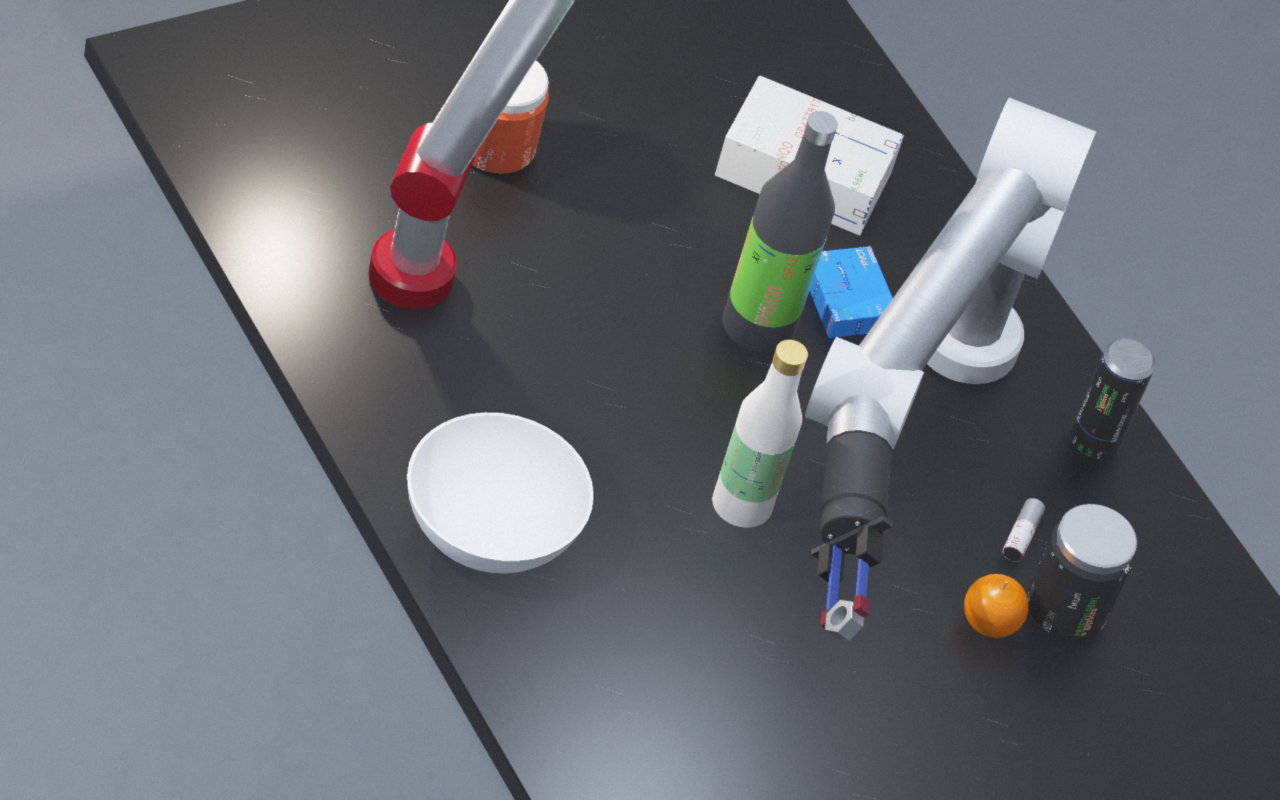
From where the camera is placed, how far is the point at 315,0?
4223 millimetres

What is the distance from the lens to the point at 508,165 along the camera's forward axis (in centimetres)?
409.7

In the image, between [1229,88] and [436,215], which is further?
[1229,88]

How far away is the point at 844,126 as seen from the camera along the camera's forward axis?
416.1 cm

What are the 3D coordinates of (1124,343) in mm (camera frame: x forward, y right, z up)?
(3934, 481, 56)

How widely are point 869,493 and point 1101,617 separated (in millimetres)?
279

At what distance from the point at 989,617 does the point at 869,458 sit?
0.198 metres

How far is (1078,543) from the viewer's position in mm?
3775

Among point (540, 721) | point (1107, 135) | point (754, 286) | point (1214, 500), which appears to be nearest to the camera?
point (540, 721)

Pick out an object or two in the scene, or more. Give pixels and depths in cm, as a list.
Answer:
- bottle [783,245]: 389.7 cm

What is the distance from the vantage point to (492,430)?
150.54 inches

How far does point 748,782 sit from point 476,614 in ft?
0.998

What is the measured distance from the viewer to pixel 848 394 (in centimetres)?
380.4

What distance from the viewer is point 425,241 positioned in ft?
12.849

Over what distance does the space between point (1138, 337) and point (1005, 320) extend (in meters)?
1.275

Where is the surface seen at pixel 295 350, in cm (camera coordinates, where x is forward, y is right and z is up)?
(390.9, -34.0, 4.9)

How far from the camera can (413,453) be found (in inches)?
148.20

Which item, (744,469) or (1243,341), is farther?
(1243,341)
